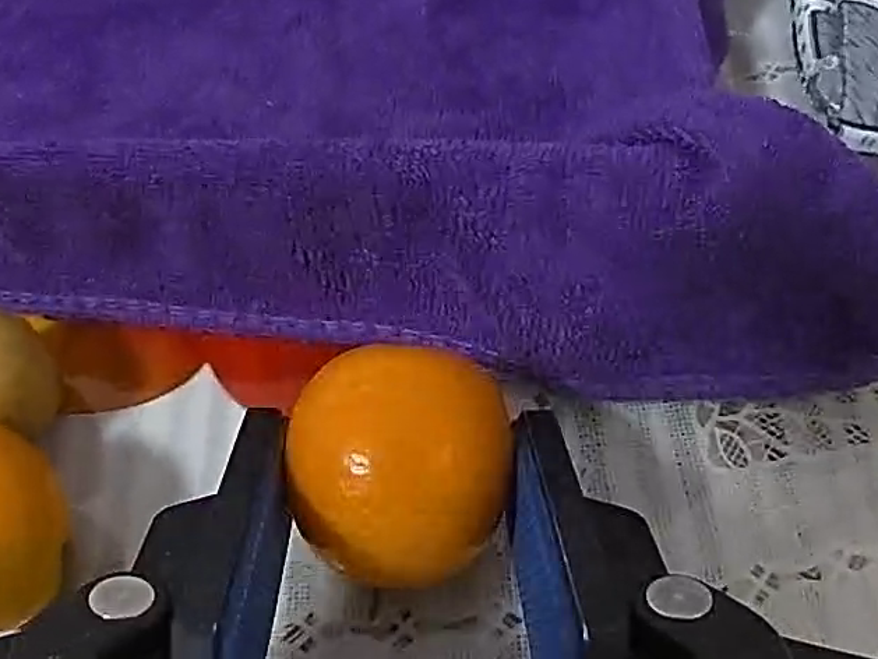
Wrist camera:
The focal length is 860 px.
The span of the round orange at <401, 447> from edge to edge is 28 mm.
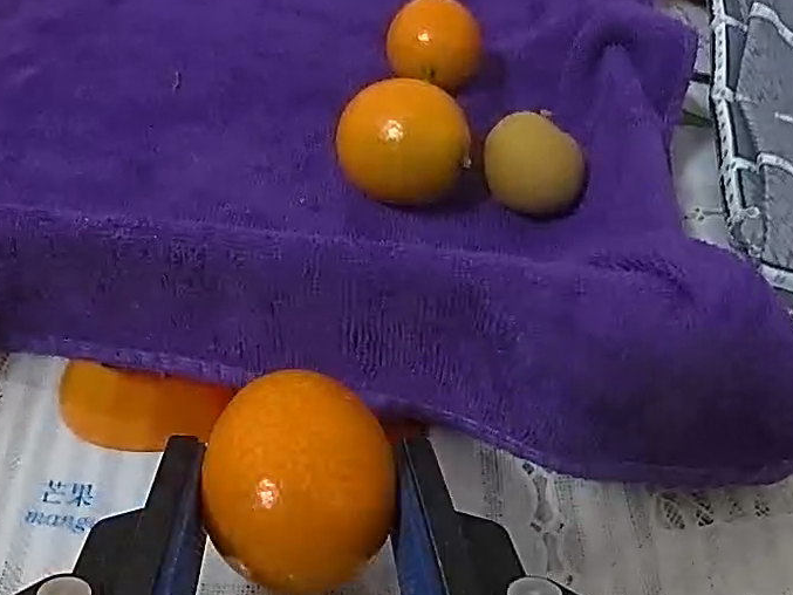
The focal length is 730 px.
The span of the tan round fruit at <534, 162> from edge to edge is 29 mm.
